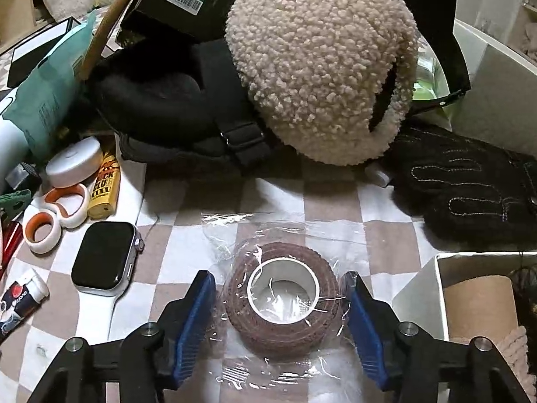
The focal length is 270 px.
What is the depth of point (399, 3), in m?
0.113
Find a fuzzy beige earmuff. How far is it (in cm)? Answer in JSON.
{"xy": [318, 27], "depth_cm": 11.5}
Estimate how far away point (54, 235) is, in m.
0.126
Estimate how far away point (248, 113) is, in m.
0.139
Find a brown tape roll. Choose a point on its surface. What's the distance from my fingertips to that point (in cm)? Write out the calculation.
Where the fingertips would meet: pixel (280, 282), depth ~ 12.9 cm
Brown tape roll: pixel (269, 338), depth ~ 9.7 cm
Ahead = object depth - fingertip depth = 9.7 - 12.9 = -3.2 cm
Right of the fingertips ~ -0.5 cm
Down from the fingertips ~ 1.4 cm
Distance = sqrt(ahead**2 + right**2 + down**2) = sqrt((-3.2)**2 + (-0.5)**2 + 1.4**2) = 3.5 cm
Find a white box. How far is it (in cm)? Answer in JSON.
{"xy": [420, 304], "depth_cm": 10.3}
